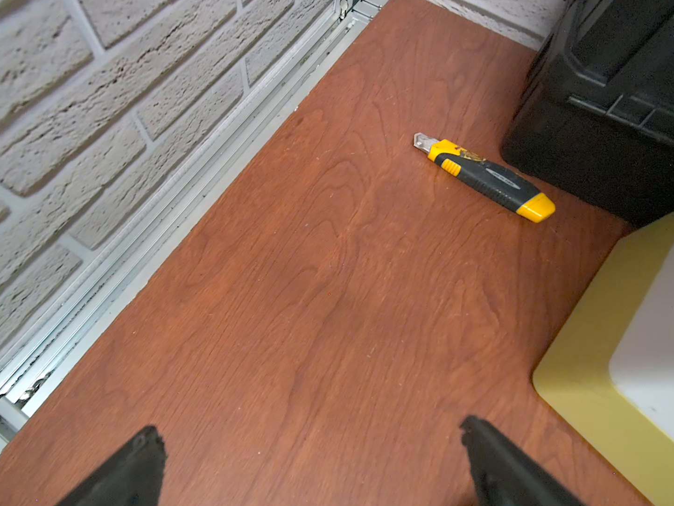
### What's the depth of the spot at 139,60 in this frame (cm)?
25.4 centimetres

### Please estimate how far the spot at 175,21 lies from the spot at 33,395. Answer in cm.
32.1 centimetres

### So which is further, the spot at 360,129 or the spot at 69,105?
the spot at 360,129

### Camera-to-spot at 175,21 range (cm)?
26.9 centimetres

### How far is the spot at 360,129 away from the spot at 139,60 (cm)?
22.6 centimetres

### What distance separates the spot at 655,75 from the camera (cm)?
25.1 centimetres

